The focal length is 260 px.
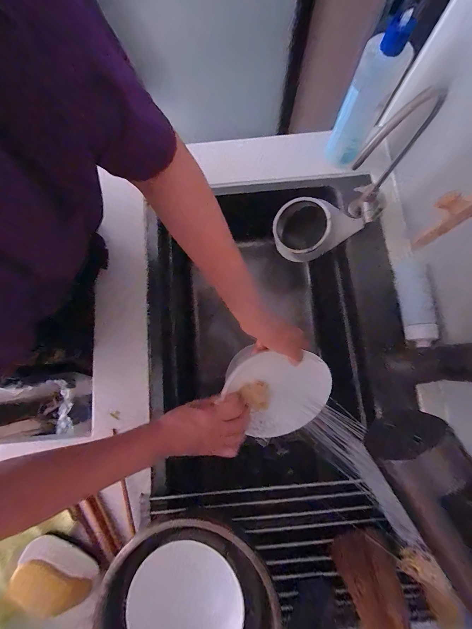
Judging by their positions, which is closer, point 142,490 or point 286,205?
point 142,490

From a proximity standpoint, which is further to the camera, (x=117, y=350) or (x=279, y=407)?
(x=117, y=350)

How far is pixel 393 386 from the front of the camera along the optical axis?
441mm

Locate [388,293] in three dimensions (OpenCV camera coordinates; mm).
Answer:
(282, -39, 480)

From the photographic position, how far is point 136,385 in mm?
535

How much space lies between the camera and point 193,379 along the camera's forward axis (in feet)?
2.08

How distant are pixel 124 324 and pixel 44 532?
367mm

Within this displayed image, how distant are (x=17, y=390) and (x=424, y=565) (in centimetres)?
70.6

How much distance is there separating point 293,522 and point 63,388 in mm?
465

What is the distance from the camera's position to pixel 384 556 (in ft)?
1.17

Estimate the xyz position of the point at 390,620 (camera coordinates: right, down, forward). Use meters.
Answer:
(0.184, 0.364, 0.309)

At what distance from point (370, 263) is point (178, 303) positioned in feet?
1.41

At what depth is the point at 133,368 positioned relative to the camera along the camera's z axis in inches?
21.80

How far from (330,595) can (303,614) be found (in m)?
0.04

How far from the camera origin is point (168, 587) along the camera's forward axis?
33.1 cm

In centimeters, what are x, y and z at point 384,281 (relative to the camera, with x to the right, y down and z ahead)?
(27.8, -6.2, 48.7)

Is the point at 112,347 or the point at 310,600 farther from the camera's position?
the point at 112,347

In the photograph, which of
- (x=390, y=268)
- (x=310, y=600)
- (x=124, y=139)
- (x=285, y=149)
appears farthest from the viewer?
(x=285, y=149)

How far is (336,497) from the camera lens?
41.6 cm

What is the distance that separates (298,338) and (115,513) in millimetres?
393

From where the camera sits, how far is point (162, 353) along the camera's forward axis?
47.6 cm

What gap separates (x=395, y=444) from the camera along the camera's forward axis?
42.0cm

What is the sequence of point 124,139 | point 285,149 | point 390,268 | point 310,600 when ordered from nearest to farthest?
point 124,139, point 310,600, point 390,268, point 285,149
